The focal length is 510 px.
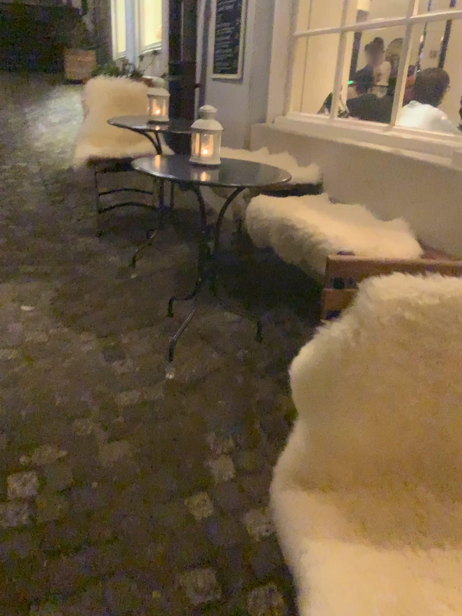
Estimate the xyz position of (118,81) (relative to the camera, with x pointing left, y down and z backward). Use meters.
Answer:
(0.74, -1.46, -3.38)

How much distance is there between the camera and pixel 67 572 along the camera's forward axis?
1277 millimetres

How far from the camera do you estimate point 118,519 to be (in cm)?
142

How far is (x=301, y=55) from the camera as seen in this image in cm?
312

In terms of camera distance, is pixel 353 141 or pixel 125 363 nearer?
pixel 125 363

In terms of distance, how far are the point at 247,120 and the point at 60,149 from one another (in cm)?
233

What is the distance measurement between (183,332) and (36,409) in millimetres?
713

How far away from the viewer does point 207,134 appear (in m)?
1.89

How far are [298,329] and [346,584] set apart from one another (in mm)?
1562

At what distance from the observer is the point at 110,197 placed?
389cm

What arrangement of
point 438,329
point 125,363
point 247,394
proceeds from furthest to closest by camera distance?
point 125,363
point 247,394
point 438,329

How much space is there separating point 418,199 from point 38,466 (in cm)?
163

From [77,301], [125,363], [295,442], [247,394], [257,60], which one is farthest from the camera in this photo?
[257,60]

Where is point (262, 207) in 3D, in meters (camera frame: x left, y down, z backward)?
(-0.15, -0.43, -2.33)

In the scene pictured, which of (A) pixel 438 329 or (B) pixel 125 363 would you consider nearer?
(A) pixel 438 329

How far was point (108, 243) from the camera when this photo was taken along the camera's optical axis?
3.13m

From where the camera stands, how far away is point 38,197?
3.77 m

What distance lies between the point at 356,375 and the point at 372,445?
0.49ft

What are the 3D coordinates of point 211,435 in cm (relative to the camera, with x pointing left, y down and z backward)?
(6, 46, -173)

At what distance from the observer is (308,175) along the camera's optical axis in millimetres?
2633

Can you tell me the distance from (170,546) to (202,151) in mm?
1327

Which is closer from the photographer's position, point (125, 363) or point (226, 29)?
point (125, 363)

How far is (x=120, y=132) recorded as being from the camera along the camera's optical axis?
3.33 meters
